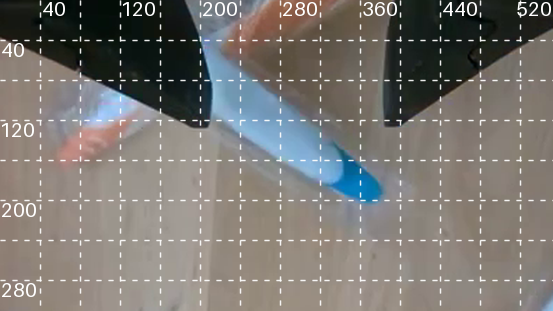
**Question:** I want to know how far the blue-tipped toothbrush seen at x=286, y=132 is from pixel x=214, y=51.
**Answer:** about 31 mm

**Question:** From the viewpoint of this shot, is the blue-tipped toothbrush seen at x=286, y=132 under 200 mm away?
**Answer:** yep

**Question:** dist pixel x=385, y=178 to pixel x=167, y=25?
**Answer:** about 74 mm

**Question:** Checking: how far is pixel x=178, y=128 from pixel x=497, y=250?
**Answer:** about 109 mm

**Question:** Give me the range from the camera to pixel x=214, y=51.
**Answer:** about 133 mm

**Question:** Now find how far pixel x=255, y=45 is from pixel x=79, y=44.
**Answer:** about 74 mm

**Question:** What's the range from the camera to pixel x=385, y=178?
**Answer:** about 133 mm

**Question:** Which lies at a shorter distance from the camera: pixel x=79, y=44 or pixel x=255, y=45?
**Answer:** pixel x=79, y=44

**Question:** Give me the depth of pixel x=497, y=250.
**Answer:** about 123 mm

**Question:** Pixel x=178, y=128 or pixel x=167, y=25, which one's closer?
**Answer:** pixel x=167, y=25

